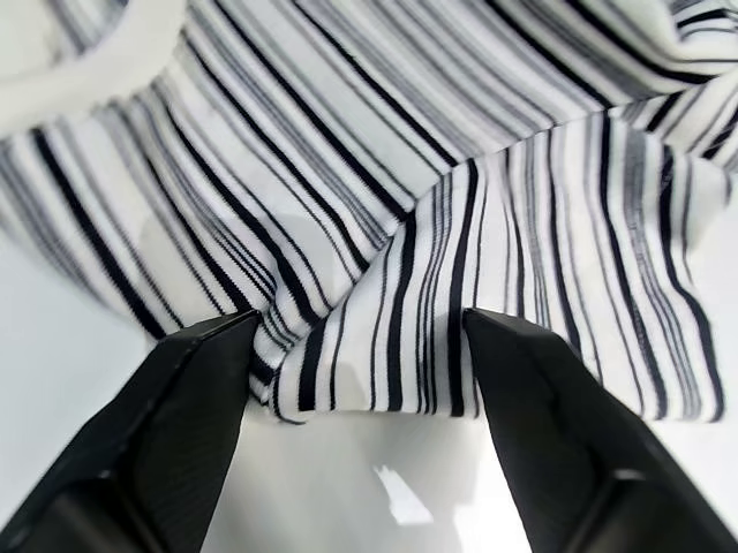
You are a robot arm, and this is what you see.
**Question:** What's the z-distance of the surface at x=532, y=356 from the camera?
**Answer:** 2.6 in

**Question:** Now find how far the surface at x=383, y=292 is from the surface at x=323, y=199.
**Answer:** 1.4 in

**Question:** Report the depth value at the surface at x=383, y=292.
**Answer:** 3.9 in

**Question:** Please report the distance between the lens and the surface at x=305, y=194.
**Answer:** 4.2 in

